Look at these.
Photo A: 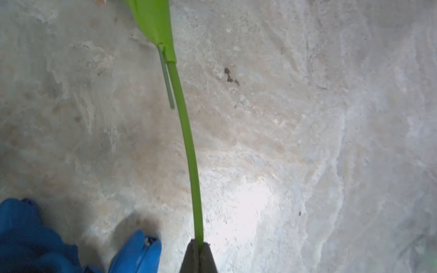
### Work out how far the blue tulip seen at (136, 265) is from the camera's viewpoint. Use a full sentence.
The blue tulip seen at (136, 265) lies at roughly 12.5 centimetres from the camera.

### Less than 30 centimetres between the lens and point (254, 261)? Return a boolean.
True

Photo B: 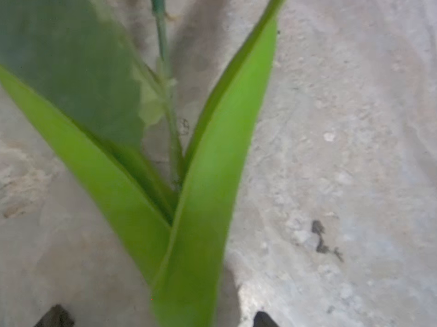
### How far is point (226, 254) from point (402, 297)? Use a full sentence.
The vector from point (226, 254) to point (402, 297) has a length of 6.7 centimetres.

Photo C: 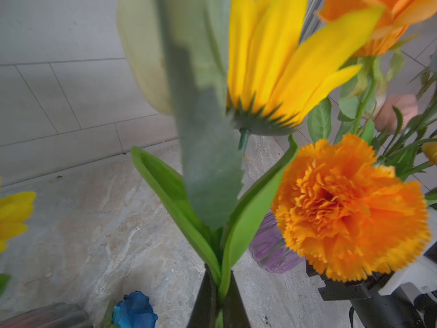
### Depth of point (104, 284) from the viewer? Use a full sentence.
The estimated depth of point (104, 284) from the camera is 29.7 centimetres.

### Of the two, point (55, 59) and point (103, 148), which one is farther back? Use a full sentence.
Of point (55, 59) and point (103, 148), the one farther from the camera is point (103, 148).

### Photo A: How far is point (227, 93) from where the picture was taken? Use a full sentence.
In camera coordinates, point (227, 93) has a depth of 15.3 centimetres.

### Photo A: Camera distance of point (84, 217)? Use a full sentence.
From where the picture was taken, point (84, 217) is about 14.1 centimetres away.

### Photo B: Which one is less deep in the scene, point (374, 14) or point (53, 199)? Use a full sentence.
Looking at point (374, 14) and point (53, 199), the camera sits closer to point (53, 199).

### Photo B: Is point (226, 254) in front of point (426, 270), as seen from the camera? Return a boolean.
True

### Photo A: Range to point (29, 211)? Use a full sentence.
Measured from the camera, point (29, 211) is 12.1 centimetres away.

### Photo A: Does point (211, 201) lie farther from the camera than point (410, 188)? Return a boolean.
False

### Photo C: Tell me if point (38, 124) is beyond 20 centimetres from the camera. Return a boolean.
True

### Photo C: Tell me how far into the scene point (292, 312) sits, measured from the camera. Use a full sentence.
The z-distance from the camera to point (292, 312) is 33.4 centimetres.

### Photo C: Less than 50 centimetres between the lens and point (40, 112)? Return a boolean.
True

